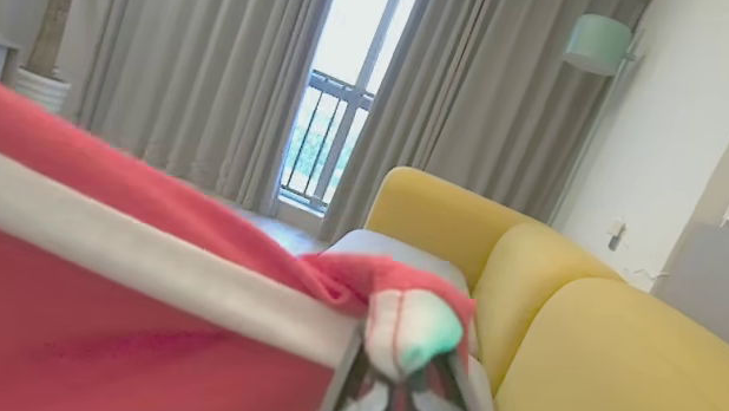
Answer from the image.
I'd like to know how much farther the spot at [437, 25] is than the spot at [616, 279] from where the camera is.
211 cm
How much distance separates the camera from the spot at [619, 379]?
80 cm
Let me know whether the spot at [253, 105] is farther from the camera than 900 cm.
nope
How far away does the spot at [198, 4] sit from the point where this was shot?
367 cm
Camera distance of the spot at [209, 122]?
369 cm
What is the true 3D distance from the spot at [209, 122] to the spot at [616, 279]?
287 cm
